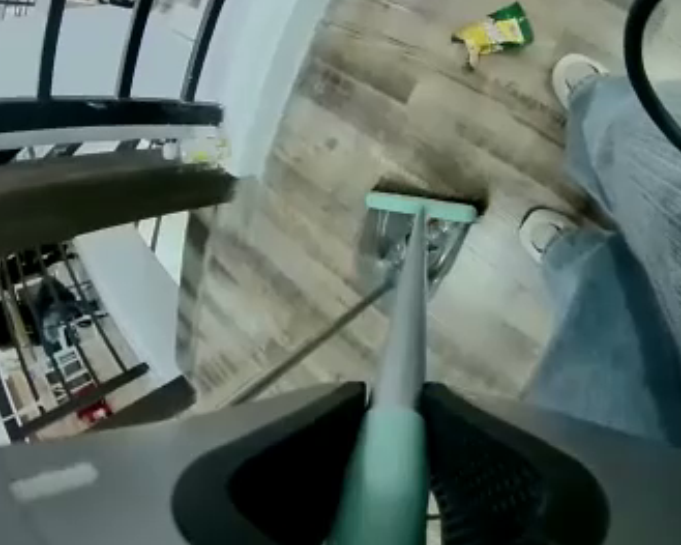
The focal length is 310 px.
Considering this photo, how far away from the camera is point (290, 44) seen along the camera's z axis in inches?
28.47

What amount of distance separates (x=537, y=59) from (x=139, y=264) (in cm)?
283.0

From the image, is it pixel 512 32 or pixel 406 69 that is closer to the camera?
pixel 512 32

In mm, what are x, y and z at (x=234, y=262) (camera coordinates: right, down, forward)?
(-409, -36, 1218)

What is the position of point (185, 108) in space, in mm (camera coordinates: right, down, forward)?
(-447, -438, 784)

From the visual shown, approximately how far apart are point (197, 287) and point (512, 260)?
4.366 feet

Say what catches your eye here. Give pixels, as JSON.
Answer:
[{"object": "green broom handle", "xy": [398, 320]}]

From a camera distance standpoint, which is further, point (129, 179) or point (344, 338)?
point (344, 338)

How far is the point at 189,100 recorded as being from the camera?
2.536ft

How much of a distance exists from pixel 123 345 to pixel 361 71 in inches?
115.64

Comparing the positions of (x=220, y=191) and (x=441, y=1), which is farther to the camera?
(x=220, y=191)

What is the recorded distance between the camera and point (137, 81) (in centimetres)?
307.0

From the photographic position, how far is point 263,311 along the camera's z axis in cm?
121.0

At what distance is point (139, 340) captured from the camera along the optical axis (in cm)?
200.1

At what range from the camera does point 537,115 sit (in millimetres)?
514

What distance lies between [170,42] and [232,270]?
2906 mm

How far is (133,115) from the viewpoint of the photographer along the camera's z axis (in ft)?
2.24

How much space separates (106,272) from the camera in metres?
2.26
